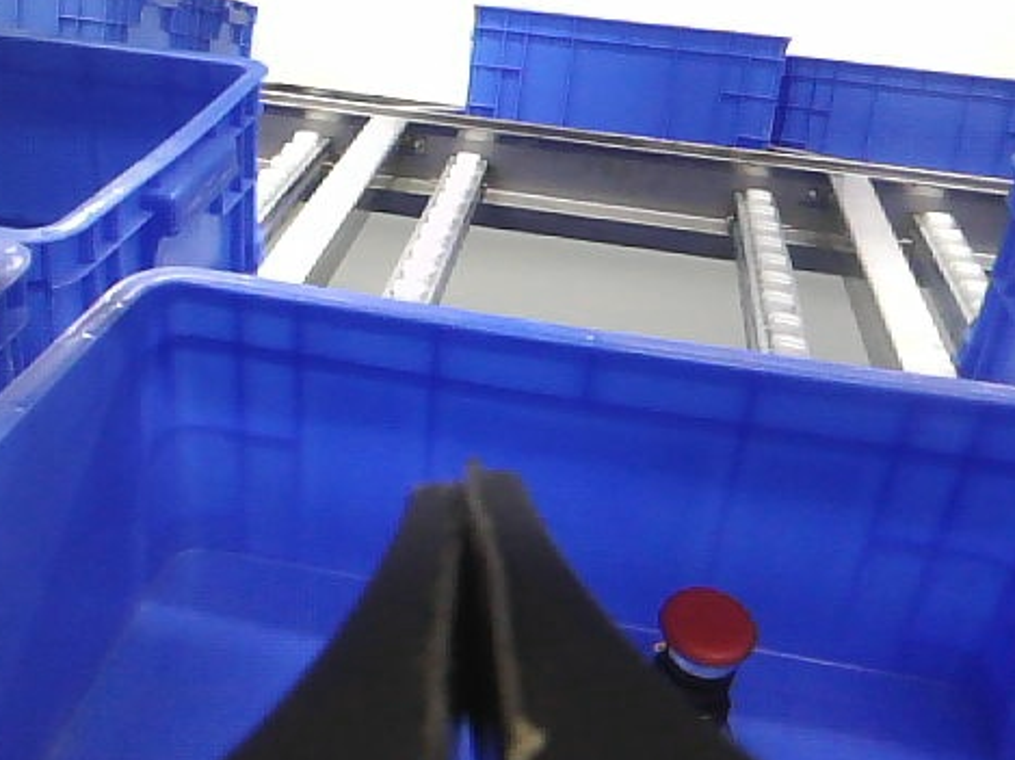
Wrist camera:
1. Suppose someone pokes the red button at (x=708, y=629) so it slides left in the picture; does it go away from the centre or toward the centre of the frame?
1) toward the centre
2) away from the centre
1
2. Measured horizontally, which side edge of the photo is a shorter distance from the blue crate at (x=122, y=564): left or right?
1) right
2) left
2
